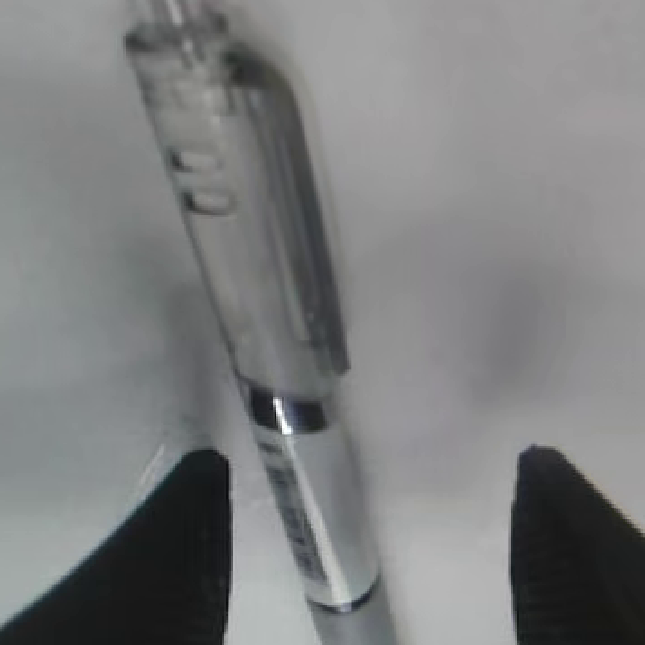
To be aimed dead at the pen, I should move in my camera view up.
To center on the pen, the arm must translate left.
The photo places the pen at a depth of 11 cm.
